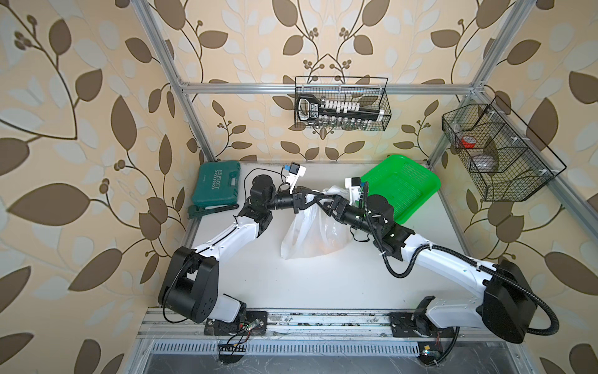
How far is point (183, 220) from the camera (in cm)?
100.6
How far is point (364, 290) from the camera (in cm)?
83.3
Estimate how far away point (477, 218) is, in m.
0.946
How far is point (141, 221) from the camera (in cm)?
74.9
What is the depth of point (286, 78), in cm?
92.4
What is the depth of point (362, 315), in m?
0.781
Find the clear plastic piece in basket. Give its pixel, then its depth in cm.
(484, 162), 81.7 cm
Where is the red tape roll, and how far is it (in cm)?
(469, 142), 82.8 cm
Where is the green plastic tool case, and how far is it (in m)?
(216, 184), 1.081 m
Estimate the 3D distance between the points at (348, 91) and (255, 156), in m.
0.600
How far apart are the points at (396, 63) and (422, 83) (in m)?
0.149
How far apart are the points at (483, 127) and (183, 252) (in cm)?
105.9
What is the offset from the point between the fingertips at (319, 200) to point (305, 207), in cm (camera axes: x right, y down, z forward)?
-4.6, 1.9, -2.7
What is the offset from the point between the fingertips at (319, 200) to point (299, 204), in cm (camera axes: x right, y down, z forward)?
-6.2, 0.7, -6.5
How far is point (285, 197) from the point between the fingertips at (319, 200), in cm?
11.7
